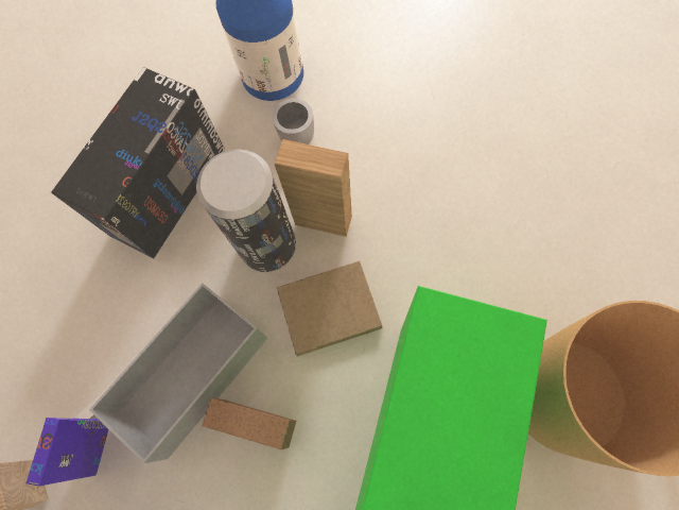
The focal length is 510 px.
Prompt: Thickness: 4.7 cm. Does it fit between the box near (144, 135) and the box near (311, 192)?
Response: yes

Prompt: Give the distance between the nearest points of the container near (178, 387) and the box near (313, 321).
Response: 2.0 cm

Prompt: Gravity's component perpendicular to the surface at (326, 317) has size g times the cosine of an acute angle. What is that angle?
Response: 0 deg

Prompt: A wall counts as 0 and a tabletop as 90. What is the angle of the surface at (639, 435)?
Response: 3 deg

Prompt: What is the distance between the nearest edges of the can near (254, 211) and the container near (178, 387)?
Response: 3.8 cm

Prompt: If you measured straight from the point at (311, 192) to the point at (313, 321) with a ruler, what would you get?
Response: 11.2 cm

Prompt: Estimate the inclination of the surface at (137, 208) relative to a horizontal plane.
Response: 90 deg

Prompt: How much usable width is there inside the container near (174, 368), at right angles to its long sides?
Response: 5.6 cm

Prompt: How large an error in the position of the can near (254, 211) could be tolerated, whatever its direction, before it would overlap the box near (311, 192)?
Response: 0.5 cm

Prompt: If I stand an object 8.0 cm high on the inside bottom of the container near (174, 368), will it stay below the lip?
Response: no

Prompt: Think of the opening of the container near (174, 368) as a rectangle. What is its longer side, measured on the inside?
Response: 12.3 cm

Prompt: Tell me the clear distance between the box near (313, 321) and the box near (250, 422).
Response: 5.1 cm

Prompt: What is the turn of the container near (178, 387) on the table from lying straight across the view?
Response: 51 deg

